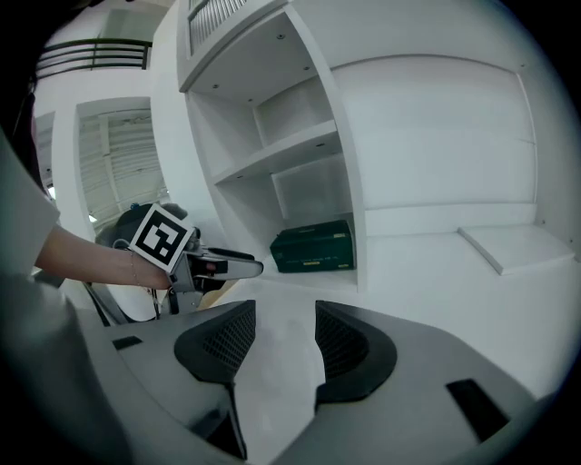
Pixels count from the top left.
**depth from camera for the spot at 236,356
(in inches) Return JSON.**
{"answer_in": 2.6}

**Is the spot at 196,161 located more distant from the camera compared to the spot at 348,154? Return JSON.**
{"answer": true}

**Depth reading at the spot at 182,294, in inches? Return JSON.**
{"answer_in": 6.2}

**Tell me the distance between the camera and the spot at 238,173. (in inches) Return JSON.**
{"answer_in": 9.9}

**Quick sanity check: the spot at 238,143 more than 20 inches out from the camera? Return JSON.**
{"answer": false}

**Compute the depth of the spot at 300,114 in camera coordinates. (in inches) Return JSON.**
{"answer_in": 13.2}

